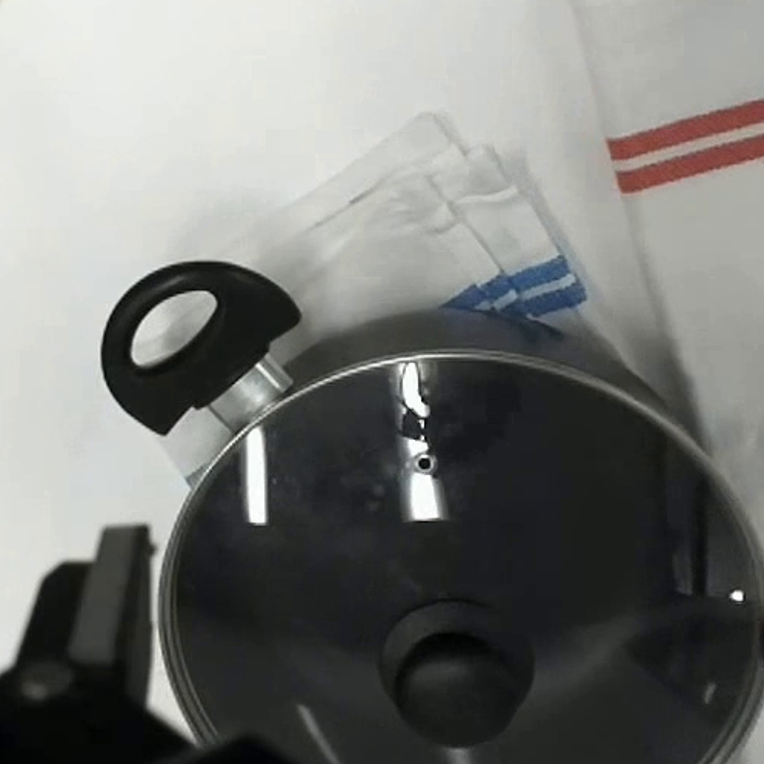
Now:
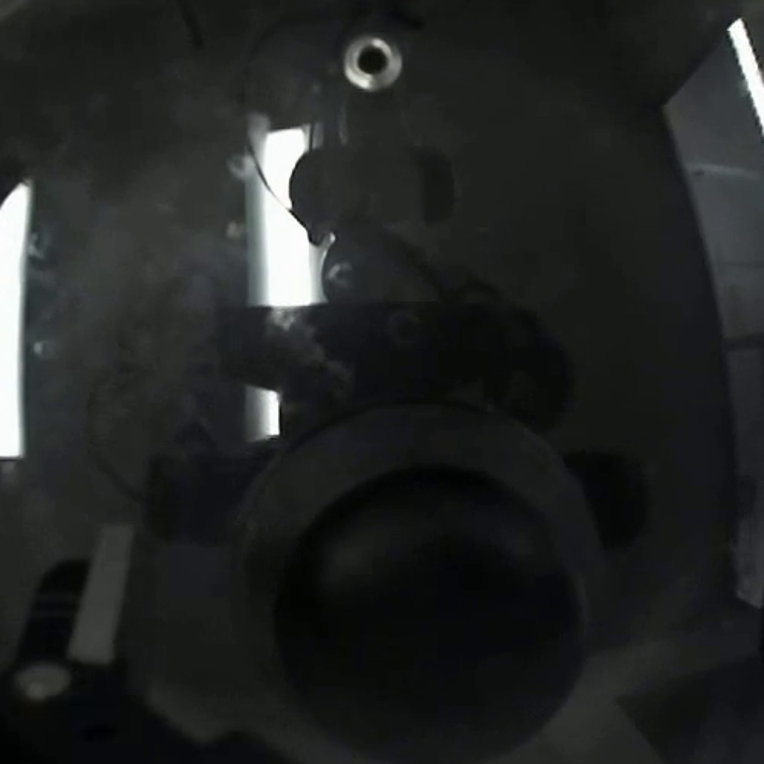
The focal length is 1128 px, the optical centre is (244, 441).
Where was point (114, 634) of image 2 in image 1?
on the gripper
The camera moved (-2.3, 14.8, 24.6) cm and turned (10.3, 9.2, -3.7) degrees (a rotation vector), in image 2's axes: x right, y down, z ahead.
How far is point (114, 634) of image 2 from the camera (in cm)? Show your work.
Same point in image 1: it moves with the camera, so can't triangulate
Estimated depth: about 12.5 cm
